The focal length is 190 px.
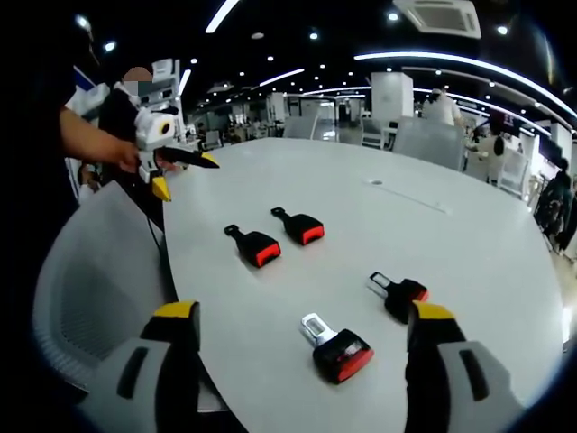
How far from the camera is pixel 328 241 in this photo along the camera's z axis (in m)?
0.342

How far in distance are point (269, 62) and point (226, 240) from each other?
220.66 inches

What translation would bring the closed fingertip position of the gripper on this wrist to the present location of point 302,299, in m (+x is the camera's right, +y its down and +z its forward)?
(0.006, 0.044, 0.113)

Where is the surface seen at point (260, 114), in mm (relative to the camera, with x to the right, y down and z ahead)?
(-1179, -3602, 5681)

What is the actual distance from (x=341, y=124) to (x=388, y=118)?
173.9cm

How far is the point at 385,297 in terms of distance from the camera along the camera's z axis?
8.81 inches

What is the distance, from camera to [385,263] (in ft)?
0.911

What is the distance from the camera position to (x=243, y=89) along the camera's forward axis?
17.281 feet

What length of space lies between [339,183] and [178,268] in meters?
0.505

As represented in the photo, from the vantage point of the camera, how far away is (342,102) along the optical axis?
5271 mm

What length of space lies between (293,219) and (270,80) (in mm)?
6658

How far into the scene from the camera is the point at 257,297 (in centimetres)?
24.5

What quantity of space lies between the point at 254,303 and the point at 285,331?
60 millimetres

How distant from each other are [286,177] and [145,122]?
0.503m

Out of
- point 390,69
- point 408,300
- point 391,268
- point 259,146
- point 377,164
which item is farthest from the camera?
point 390,69

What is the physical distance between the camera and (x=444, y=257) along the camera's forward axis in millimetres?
265

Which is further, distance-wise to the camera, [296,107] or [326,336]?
[296,107]

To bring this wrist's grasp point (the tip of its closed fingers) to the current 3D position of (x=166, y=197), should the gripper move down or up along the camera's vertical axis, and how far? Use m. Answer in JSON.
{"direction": "up", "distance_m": 0.097}

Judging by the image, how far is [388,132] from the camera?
2.715 m

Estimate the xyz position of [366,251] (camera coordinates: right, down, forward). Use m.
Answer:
(0.124, 0.054, 0.308)

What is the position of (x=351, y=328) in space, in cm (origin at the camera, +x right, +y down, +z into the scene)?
(6.7, 13.0, 19.2)

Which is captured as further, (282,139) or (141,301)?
(282,139)

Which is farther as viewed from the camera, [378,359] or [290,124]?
[290,124]

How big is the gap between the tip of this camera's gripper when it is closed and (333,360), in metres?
0.079

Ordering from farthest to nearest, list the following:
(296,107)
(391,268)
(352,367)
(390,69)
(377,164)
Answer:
1. (296,107)
2. (390,69)
3. (377,164)
4. (391,268)
5. (352,367)

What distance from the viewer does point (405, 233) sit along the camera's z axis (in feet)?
1.118

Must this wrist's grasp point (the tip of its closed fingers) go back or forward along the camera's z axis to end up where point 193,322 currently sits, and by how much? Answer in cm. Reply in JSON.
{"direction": "back", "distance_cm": 4.5}
